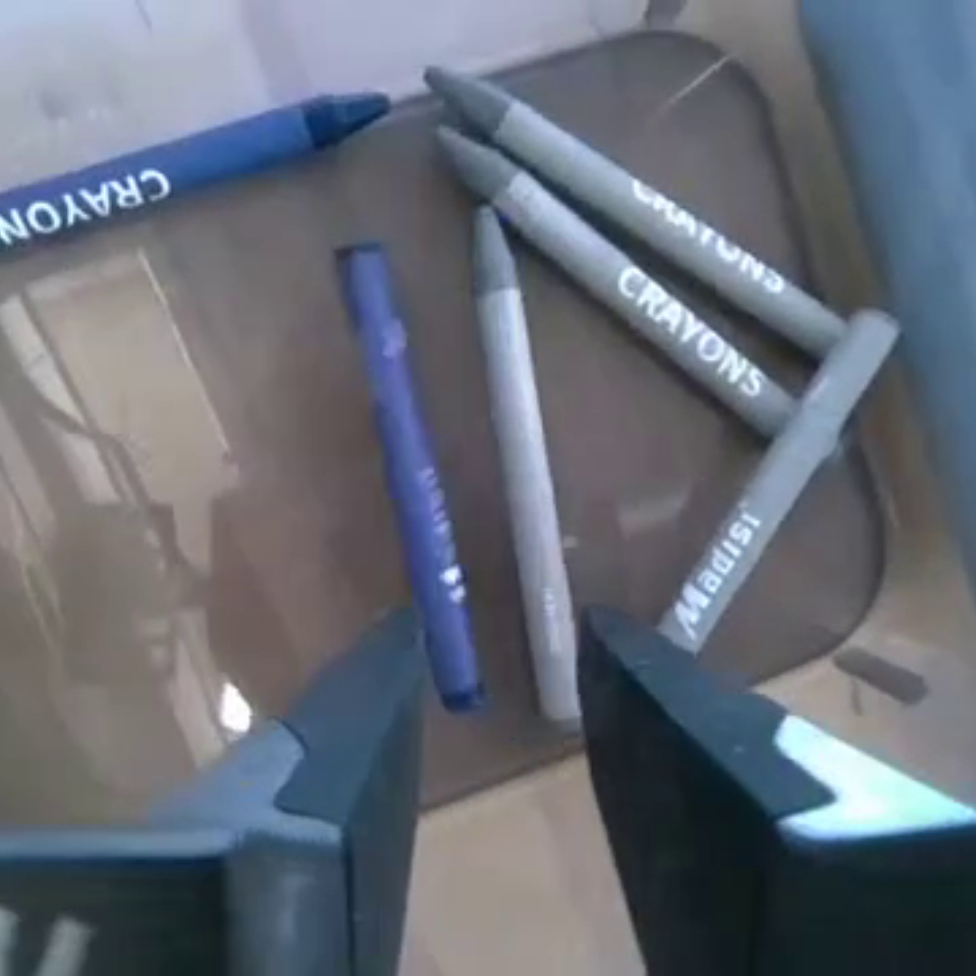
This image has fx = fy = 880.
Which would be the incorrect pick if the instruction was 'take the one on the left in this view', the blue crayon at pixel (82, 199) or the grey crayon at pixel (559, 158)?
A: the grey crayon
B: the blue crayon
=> A
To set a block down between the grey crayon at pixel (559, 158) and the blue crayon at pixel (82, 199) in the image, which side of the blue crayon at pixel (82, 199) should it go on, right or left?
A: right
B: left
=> A
